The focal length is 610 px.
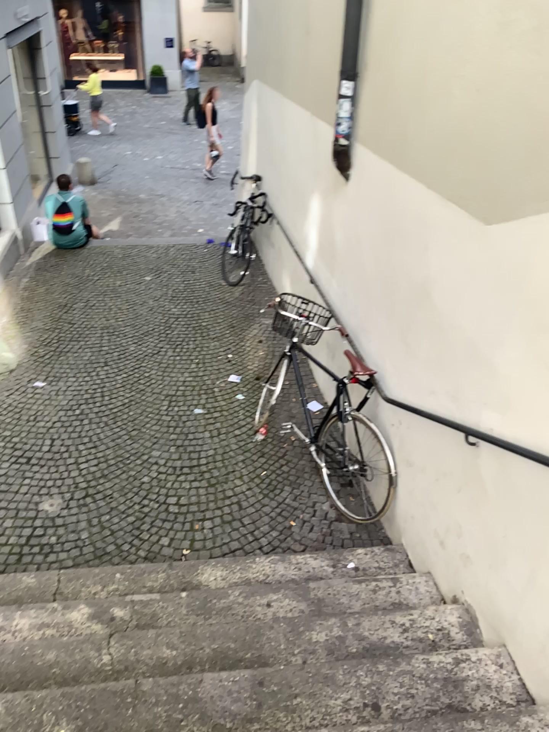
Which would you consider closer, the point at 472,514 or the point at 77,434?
the point at 472,514

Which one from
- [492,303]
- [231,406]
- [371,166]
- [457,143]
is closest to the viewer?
[492,303]

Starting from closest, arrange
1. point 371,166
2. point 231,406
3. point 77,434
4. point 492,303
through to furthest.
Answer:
point 492,303 → point 371,166 → point 77,434 → point 231,406

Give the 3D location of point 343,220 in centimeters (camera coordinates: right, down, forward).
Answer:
(50, -99, 436)

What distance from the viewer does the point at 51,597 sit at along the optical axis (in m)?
2.92

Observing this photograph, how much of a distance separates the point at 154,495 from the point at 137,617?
4.06 feet

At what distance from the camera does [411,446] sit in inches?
129

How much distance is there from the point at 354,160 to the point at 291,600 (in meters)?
2.76

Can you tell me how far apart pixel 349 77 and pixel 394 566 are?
2871mm

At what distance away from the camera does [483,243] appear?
244 centimetres

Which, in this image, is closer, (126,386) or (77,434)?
(77,434)

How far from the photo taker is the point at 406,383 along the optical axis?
3324 mm

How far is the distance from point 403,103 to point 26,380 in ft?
11.8

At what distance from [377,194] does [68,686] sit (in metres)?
2.93

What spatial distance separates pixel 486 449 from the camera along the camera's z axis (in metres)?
2.48

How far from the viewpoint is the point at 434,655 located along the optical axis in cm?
237

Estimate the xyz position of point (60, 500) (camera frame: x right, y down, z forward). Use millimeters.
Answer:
(-1332, 889, 3783)

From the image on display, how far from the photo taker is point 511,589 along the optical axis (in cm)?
232

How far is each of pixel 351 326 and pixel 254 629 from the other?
2316 millimetres

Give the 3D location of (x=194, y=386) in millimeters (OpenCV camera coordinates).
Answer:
(-648, 229, 4977)

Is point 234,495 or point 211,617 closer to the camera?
point 211,617

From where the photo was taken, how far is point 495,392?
2.41 metres

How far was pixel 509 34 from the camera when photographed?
2162 mm
